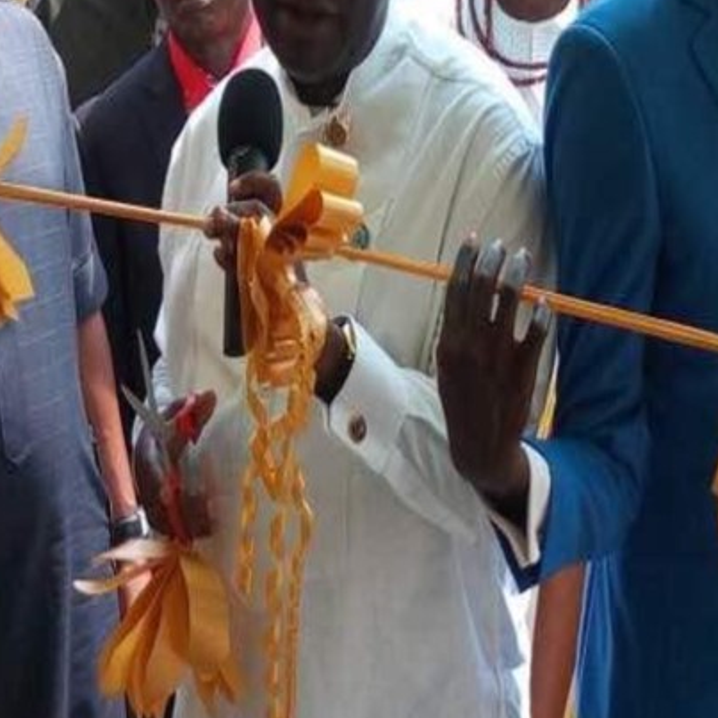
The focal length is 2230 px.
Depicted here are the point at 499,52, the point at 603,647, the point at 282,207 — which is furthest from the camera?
the point at 499,52

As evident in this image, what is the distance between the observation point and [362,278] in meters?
2.68

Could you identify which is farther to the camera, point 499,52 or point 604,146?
point 499,52

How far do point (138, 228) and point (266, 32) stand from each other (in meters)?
1.22

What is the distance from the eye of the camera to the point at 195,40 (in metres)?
3.88

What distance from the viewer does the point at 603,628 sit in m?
2.85

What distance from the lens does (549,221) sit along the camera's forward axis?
8.82 feet

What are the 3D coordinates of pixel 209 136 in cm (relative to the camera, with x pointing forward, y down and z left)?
(291, -29, 20)

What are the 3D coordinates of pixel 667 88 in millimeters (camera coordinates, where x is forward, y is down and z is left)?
(2535, -305, -346)

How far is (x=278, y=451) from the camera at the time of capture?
2.55 meters

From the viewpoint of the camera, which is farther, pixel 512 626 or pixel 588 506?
pixel 512 626

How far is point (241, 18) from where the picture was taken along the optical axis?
3.90 metres

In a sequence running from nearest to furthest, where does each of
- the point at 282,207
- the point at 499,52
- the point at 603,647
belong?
the point at 282,207, the point at 603,647, the point at 499,52

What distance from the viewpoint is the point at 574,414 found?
2583 mm

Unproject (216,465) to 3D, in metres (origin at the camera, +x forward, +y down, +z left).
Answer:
(2.79, 0.13, 0.18)

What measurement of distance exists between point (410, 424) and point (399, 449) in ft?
0.10

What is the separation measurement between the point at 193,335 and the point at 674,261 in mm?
662

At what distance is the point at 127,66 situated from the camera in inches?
180

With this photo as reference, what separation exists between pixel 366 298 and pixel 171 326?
1.22 feet

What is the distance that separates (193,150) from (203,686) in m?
0.72

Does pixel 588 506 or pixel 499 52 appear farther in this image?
pixel 499 52

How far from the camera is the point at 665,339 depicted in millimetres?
2572

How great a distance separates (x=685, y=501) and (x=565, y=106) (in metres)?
0.48
